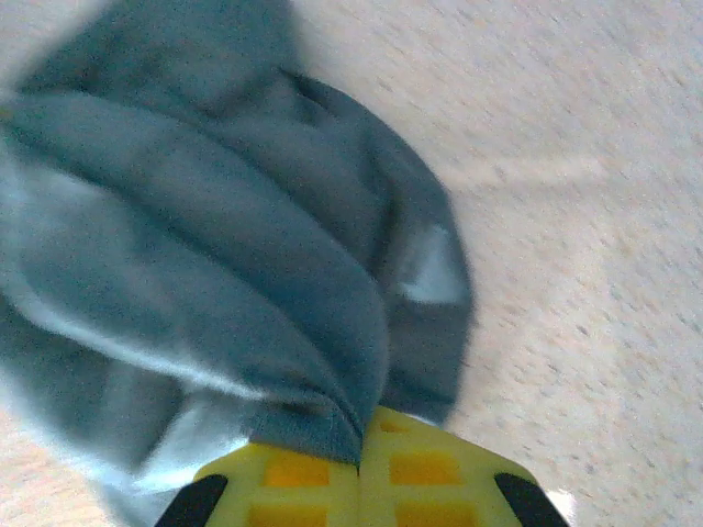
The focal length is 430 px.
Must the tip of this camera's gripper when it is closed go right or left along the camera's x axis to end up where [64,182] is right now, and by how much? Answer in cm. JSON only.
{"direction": "left", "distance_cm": 11.4}

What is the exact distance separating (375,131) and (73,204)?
147mm

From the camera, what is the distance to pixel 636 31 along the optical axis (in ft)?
0.722

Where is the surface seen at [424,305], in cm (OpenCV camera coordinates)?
(3.7, 2.0, 22.3)

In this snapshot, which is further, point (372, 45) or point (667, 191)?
point (372, 45)

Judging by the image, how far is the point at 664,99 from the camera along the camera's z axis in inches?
8.42

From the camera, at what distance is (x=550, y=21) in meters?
0.230

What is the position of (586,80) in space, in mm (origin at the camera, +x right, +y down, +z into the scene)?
(122, -98, 223)

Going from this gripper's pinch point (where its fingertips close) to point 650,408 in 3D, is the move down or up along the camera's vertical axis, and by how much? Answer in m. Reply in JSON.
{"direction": "down", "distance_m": 0.032}

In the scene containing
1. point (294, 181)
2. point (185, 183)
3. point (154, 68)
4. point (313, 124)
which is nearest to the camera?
point (185, 183)

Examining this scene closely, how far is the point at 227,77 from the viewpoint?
23.0 cm

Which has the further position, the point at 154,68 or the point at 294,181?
the point at 154,68

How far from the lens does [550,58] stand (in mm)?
228

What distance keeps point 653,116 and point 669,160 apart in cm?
2.4

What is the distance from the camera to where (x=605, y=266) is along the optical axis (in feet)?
0.697

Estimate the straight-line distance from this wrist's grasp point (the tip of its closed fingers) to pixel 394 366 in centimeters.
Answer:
12.9

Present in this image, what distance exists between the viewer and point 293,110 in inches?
8.92

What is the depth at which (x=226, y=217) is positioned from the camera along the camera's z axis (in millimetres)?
156

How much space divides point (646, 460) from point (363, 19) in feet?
0.914

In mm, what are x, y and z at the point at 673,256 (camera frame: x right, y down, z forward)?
(155, -6, 206)

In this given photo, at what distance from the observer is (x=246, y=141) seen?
20.5 cm

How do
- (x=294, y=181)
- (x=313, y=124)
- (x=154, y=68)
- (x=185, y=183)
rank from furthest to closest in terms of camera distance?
(x=154, y=68), (x=313, y=124), (x=294, y=181), (x=185, y=183)

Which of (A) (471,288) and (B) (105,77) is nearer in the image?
(A) (471,288)

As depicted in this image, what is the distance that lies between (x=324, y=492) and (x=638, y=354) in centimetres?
20.3

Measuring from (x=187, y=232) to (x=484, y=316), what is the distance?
0.149m

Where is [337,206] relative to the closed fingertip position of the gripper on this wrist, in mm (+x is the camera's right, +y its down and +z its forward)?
(-9, -64, 113)
